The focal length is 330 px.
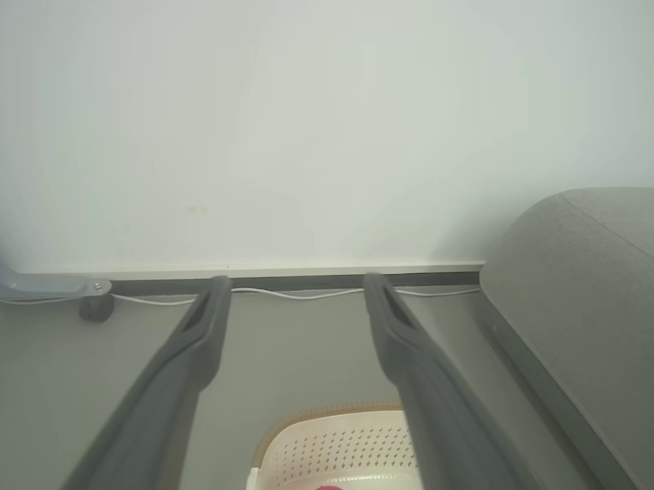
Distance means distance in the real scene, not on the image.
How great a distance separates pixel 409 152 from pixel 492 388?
47.3cm

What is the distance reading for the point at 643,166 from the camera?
76.1 cm

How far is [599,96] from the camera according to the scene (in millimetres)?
630

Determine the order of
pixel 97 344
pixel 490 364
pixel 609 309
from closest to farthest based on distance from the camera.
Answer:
pixel 609 309 → pixel 97 344 → pixel 490 364

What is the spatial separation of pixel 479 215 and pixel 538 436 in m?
0.441

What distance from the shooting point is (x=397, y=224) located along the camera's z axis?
0.728 meters

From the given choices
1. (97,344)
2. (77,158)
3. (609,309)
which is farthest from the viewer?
(97,344)

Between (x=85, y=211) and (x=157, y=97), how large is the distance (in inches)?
9.95

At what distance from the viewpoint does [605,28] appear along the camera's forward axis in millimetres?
554

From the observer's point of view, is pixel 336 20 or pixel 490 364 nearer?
pixel 336 20

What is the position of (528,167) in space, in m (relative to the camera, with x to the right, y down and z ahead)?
(0.409, -0.157, 0.702)

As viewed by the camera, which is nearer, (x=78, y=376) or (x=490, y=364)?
(x=78, y=376)

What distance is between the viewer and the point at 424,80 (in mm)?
554

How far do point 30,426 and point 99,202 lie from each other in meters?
0.374

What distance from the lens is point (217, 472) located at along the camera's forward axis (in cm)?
44.4

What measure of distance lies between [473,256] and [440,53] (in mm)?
489

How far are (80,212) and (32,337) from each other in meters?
0.258

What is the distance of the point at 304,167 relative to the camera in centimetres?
60.3

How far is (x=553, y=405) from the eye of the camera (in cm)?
54.8

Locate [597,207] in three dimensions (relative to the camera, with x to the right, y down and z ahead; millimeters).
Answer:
(418, -58, 530)

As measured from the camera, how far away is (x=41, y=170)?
0.505 metres

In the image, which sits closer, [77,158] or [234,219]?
[77,158]

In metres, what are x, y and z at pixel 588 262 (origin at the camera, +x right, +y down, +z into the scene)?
(0.377, 0.025, 0.492)
